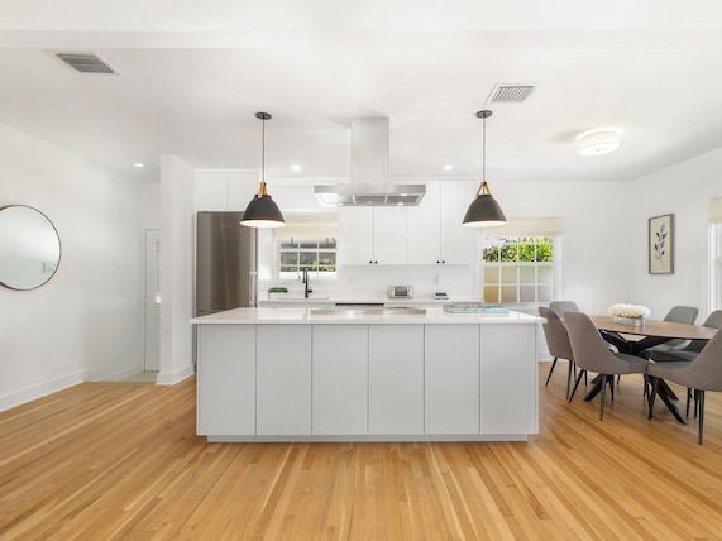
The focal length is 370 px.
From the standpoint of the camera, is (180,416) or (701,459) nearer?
(701,459)

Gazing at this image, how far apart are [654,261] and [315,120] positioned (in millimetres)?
4738

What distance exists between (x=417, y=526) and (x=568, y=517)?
781 millimetres

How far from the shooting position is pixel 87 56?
230 cm

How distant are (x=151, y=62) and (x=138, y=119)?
42.2 inches

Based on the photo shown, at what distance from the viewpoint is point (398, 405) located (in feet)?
8.88

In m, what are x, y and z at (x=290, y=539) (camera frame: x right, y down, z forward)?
(-0.33, 1.25, 1.74)

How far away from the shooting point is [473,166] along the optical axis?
467 centimetres

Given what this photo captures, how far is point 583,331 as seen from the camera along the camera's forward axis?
10.5 ft

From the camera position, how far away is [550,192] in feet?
17.6

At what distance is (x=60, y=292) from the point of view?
4.06 m

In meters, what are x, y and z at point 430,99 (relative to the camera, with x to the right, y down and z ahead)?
(0.54, -1.32, 2.87)

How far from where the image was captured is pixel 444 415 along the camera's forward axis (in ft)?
8.86

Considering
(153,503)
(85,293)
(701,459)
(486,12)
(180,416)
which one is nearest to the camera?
(486,12)

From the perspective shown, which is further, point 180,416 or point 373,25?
point 180,416

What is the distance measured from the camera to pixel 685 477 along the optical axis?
224 centimetres

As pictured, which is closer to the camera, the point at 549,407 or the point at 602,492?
the point at 602,492

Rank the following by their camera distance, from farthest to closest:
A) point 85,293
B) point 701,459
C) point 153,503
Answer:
point 85,293, point 701,459, point 153,503

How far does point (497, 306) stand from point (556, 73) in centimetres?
177

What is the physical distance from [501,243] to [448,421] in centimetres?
342

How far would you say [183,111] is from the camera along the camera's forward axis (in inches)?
123

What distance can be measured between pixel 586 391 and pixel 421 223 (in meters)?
2.76

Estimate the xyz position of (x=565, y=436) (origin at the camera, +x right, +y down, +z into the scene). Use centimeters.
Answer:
(156, 127, 281)
